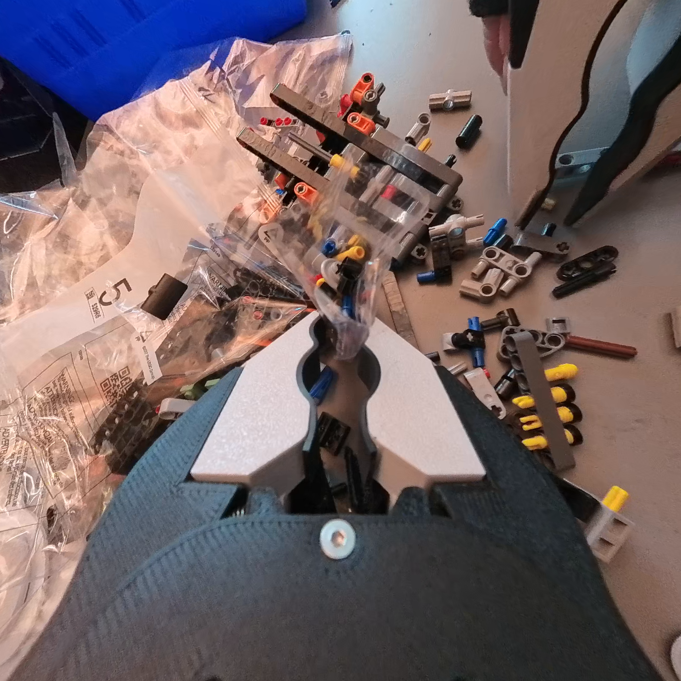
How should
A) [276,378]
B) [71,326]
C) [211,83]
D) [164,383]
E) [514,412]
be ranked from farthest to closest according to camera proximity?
1. [211,83]
2. [71,326]
3. [164,383]
4. [514,412]
5. [276,378]

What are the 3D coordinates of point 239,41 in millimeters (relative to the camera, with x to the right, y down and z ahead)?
(-77, -229, 219)

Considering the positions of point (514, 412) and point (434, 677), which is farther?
point (514, 412)

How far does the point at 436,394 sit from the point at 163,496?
71 millimetres

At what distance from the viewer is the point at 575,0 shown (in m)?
0.079

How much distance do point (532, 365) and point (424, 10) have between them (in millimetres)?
270

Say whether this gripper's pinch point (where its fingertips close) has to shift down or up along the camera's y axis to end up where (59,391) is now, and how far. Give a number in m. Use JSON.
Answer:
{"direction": "down", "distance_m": 0.043}

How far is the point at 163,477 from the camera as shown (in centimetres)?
6.2

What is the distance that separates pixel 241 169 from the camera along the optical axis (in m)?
0.157

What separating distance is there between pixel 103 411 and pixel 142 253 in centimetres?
9.5

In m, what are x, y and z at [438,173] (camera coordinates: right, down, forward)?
(0.051, -0.087, 0.149)

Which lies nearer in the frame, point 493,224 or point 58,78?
point 493,224

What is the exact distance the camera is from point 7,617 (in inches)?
6.62

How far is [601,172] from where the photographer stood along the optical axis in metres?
0.114

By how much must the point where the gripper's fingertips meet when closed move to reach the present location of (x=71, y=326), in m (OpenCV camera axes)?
(-0.159, 0.007, 0.017)

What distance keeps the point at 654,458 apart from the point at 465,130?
178 millimetres

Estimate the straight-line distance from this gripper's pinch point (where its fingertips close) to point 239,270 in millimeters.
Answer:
60

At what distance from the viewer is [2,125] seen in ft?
0.912

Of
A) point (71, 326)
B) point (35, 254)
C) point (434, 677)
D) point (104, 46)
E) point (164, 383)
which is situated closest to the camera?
point (434, 677)

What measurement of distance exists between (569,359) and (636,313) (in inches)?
1.27

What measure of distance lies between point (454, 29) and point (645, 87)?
0.164 meters

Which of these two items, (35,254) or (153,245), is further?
(35,254)

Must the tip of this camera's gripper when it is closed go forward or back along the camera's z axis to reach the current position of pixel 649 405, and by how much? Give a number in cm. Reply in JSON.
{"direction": "back", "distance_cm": 4.0}

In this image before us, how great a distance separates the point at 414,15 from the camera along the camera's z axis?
212 millimetres

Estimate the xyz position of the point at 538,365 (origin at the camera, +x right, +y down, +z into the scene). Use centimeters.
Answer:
(7.9, 1.0, 11.5)

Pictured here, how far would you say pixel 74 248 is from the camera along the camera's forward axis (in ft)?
0.632

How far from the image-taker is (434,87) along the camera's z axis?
7.41 inches
